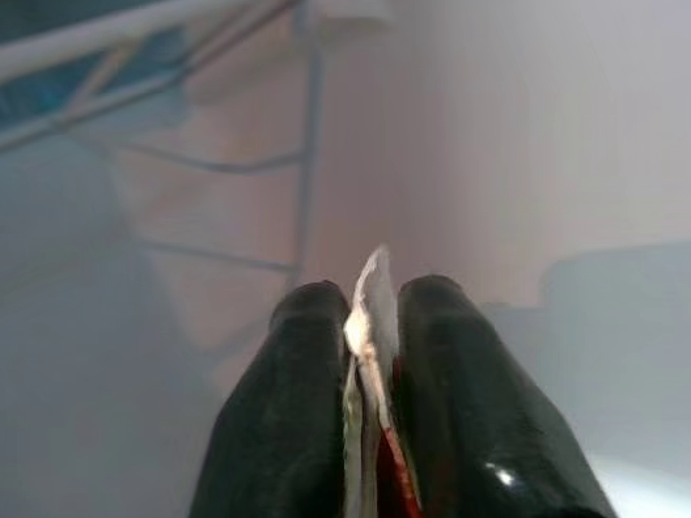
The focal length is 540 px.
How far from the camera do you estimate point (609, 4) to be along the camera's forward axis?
10.5 centimetres

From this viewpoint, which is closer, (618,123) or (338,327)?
(338,327)

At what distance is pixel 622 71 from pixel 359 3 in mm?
71

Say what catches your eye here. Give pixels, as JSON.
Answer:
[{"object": "packet", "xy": [371, 305]}, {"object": "wire rack", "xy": [169, 69]}]

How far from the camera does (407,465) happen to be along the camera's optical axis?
7.1 cm

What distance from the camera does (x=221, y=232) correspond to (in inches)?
9.77

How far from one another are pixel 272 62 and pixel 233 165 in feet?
0.188

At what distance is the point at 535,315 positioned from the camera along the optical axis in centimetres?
15.9

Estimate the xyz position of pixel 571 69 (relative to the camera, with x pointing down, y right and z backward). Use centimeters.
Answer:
(-4.1, 5.0, -11.6)

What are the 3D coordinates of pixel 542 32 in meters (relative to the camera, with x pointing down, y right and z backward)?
(-0.050, 0.043, -0.116)

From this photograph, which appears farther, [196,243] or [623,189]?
[196,243]

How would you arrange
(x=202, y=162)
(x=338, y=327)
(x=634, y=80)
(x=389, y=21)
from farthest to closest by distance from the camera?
(x=202, y=162) → (x=389, y=21) → (x=634, y=80) → (x=338, y=327)

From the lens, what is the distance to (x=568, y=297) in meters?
0.148

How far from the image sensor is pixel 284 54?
175mm

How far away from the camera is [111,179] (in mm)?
221

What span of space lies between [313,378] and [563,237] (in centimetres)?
9.8

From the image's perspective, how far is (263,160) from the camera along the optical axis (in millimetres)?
213

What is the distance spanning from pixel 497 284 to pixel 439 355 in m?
0.099
